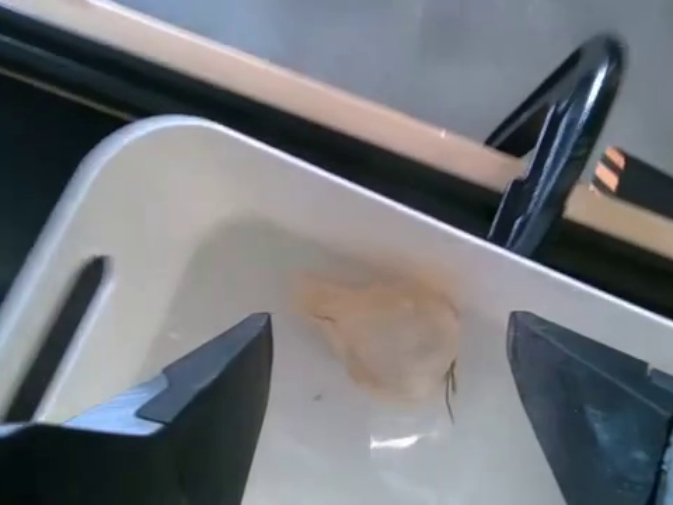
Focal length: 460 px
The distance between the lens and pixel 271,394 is 179 mm.
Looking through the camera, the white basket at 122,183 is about 115 mm away.
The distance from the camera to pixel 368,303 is 158 mm.
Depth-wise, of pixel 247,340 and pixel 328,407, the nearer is pixel 247,340.
